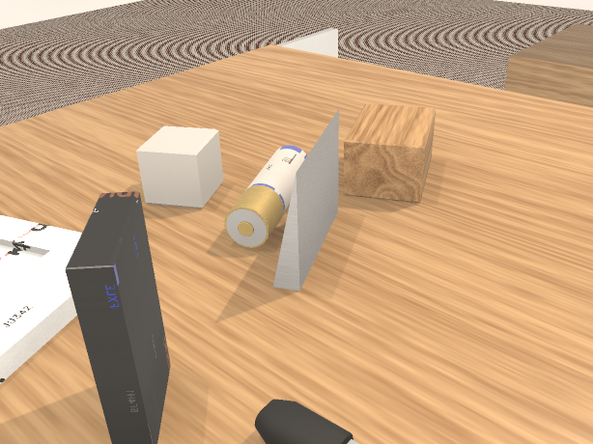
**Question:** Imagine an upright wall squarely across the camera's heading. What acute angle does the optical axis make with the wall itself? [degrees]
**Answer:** 60 deg

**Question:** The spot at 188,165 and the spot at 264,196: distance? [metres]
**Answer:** 0.046 meters

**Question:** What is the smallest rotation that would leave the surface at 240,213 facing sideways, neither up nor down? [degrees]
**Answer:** 2 deg

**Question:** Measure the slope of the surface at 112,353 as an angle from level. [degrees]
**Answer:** 90 deg

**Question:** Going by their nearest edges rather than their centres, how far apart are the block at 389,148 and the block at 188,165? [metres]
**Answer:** 0.066 meters

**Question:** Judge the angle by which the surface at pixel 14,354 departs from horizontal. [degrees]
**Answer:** 90 deg

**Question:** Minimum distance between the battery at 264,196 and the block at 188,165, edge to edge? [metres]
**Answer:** 0.024 meters

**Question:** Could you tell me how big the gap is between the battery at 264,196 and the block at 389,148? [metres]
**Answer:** 0.020 meters

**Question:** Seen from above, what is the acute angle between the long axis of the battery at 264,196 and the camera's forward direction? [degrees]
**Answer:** 17 deg

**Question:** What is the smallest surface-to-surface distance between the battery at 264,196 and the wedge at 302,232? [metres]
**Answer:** 0.011 meters

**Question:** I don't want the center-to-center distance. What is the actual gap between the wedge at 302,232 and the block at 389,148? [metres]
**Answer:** 0.017 meters

